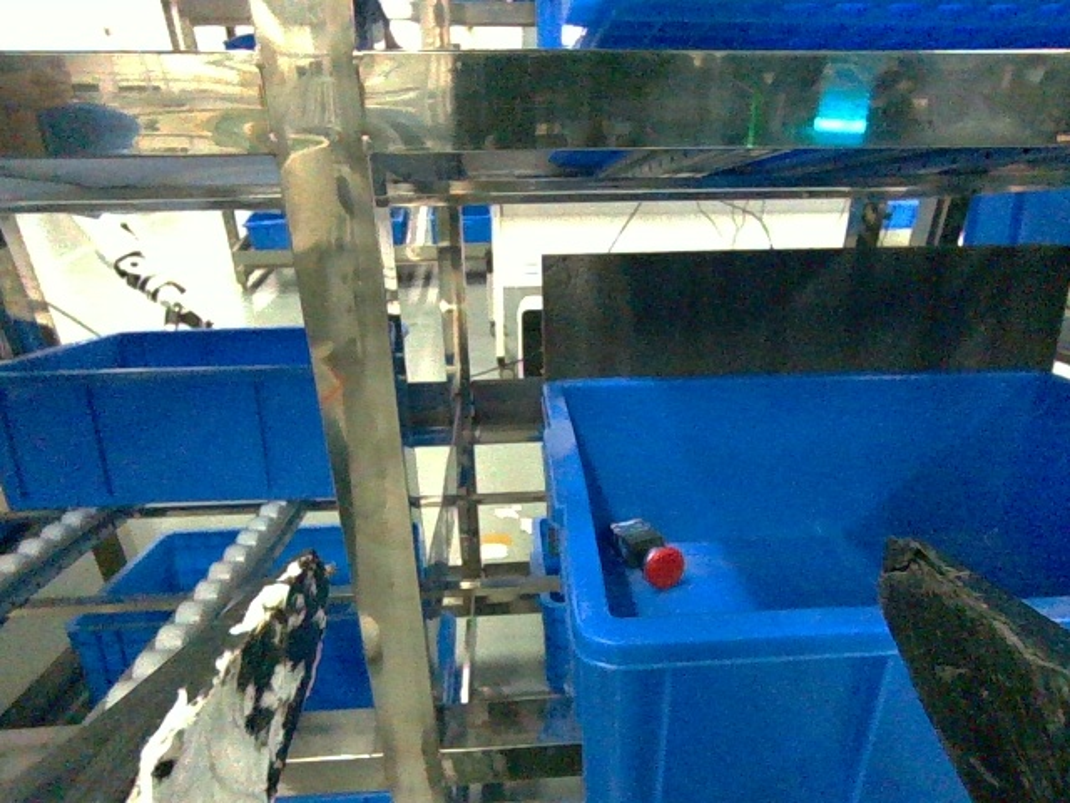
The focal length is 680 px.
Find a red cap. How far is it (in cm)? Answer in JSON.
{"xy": [662, 567], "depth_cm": 56.9}
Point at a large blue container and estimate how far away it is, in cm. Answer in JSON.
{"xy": [753, 685], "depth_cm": 28.8}
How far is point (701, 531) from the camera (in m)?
0.646
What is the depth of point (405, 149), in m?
0.256
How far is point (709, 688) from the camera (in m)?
0.287
